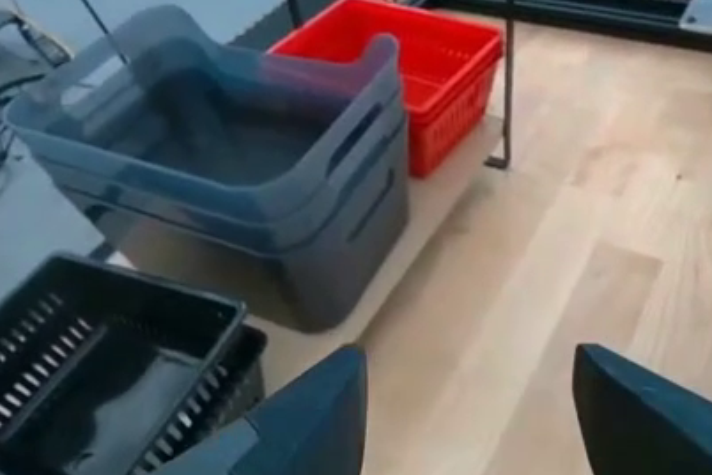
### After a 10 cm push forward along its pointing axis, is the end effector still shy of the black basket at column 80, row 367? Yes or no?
Yes

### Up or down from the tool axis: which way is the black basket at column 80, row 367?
Down

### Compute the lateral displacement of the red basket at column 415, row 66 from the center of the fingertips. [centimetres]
1.5 cm to the left

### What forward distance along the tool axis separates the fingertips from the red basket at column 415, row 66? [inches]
Approximately 16.1 in

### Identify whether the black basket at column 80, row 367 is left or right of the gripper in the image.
Left

